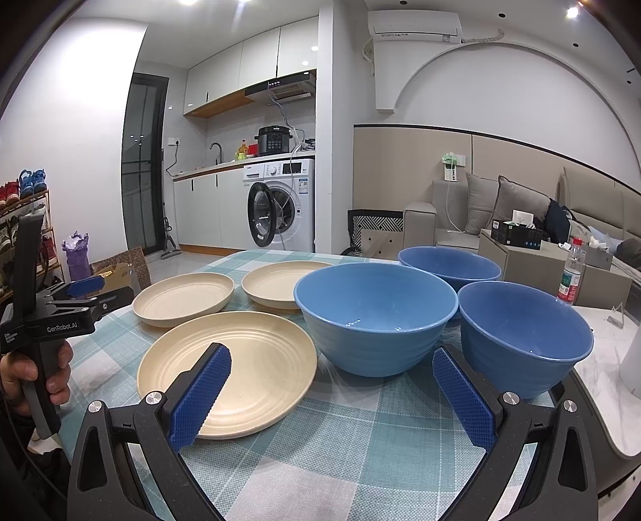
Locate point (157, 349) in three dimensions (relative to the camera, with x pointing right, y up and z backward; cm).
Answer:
(-20.3, -8.4, -22.4)

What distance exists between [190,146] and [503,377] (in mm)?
3293

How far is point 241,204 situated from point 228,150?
40.92 inches

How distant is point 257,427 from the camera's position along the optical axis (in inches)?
5.81

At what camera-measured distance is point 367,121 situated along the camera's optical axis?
1.869m

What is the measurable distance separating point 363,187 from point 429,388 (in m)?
2.061

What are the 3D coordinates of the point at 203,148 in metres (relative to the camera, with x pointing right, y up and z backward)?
(-1.628, 1.632, -2.492)

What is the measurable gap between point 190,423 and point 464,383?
100 mm

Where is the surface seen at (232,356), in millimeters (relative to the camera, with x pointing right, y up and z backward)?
(-115, -91, -258)

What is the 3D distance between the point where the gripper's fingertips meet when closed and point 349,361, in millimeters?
82

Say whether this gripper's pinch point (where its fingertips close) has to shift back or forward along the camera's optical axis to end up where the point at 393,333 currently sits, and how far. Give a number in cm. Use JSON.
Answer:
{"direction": "forward", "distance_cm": 3.8}

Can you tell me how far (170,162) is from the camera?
2114 mm

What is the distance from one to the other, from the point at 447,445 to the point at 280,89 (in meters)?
2.501

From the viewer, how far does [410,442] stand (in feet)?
0.529

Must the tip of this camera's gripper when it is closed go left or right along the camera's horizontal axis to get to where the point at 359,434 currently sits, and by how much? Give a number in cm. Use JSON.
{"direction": "right", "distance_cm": 2.2}

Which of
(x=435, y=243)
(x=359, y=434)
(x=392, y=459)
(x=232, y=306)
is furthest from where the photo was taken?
(x=435, y=243)

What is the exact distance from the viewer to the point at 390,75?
60.69 inches

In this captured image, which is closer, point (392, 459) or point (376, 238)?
point (392, 459)

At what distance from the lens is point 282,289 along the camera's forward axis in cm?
45.3

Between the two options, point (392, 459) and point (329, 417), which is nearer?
point (392, 459)

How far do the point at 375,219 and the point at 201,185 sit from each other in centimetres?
175.2

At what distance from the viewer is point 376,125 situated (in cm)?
182.0

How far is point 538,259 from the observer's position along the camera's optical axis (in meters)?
0.586

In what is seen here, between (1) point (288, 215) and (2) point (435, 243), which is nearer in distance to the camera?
(2) point (435, 243)

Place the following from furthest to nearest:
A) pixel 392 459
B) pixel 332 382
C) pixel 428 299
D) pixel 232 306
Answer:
1. pixel 232 306
2. pixel 428 299
3. pixel 332 382
4. pixel 392 459

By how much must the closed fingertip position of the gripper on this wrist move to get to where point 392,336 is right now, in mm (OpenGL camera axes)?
(43, -6, -40)

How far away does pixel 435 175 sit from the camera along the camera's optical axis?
1792 mm
